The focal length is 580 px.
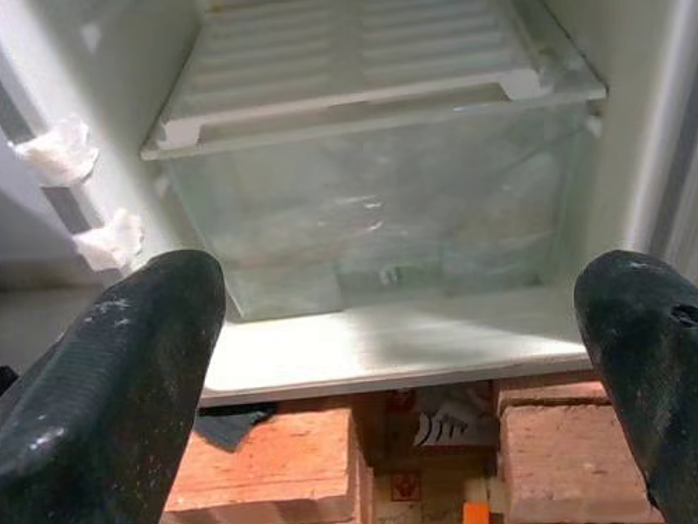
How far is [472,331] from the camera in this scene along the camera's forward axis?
1.872 feet

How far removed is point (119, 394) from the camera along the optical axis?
6.4 cm

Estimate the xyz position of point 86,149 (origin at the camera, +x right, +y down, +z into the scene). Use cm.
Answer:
(-18.3, -7.9, 40.6)

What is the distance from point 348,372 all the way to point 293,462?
0.102 m

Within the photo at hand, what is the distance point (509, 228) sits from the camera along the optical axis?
0.544 m

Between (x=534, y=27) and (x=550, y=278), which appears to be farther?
(x=550, y=278)

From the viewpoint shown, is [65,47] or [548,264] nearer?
[65,47]

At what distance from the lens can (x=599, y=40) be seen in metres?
0.438

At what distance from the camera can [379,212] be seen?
0.532m

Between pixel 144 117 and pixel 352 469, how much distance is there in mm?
383

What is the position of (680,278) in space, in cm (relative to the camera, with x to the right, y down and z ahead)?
(4.9, 0.3, 8.4)

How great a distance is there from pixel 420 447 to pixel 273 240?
0.374 meters

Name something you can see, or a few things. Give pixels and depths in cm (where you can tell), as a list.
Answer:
- clear crisper drawer (377, 201)
- bricks (273, 456): 57.5 cm

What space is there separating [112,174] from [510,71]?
30.9cm

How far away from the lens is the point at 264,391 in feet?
1.898

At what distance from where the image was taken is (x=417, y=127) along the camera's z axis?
46.5 centimetres

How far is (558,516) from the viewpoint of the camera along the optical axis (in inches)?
20.36
